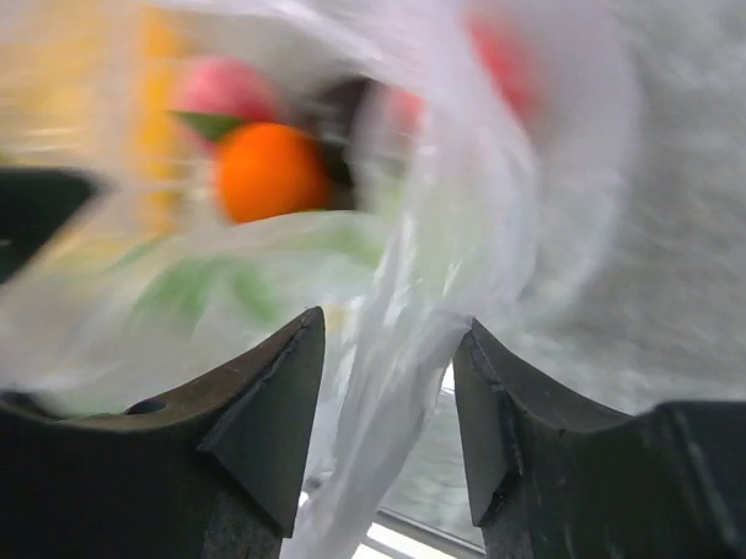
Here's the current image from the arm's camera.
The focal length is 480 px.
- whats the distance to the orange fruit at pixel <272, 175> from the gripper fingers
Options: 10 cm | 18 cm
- 18 cm
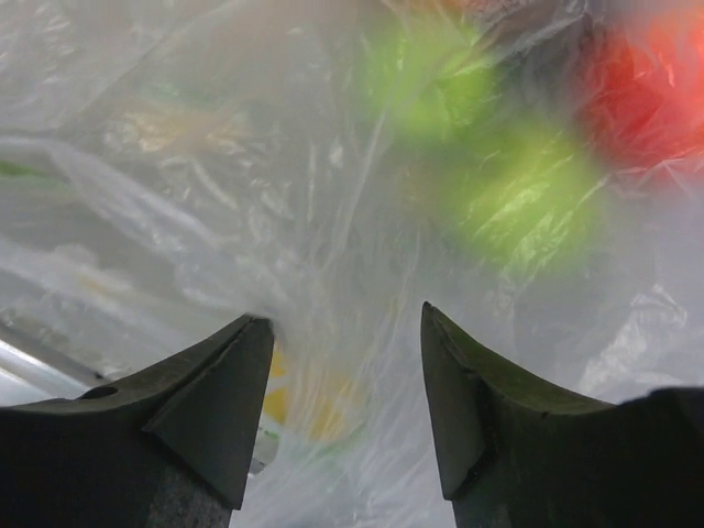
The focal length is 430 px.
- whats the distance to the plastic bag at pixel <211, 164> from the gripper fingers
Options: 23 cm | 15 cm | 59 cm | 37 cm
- 15 cm
